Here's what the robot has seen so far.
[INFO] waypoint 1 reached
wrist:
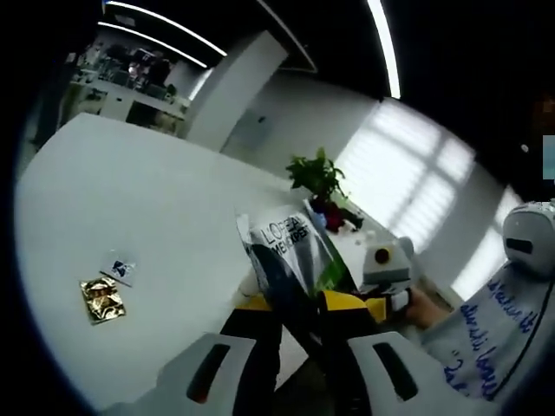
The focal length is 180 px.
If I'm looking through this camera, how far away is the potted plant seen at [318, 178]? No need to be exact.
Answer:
1.0 m from the camera.
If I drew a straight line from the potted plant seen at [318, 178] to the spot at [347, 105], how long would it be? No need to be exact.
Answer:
That's roughly 2.1 m.
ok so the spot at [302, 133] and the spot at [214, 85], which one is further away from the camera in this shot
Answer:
The farther one is the spot at [302, 133].
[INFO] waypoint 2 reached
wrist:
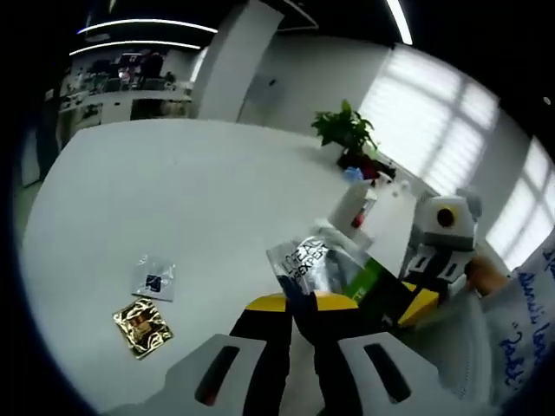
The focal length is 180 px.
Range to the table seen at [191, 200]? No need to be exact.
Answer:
Roughly 0.3 m.
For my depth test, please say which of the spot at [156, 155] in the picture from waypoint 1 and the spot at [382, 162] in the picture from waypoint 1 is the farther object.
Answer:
the spot at [382, 162] in the picture from waypoint 1
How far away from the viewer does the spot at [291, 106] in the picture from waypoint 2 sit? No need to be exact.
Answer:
It's 2.5 m away.
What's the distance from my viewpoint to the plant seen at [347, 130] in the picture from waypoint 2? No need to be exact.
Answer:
0.9 m, roughly.
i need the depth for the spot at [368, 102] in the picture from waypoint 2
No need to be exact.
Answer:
About 1.9 m from the camera.
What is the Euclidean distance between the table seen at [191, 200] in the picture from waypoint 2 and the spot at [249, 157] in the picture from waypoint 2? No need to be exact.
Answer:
About 0.4 m apart.
